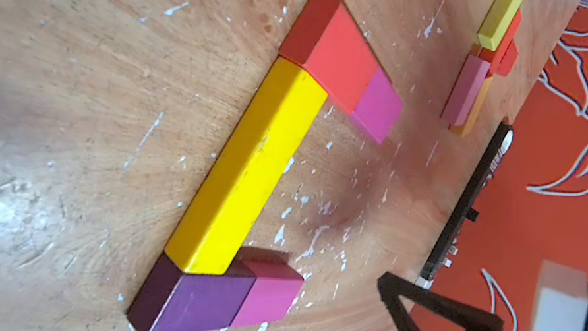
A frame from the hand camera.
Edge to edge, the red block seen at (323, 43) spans 0.029 meters.
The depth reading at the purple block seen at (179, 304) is 0.180 meters.
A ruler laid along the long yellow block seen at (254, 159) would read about 0.089 meters.
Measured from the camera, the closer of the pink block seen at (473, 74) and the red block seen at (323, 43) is the red block.
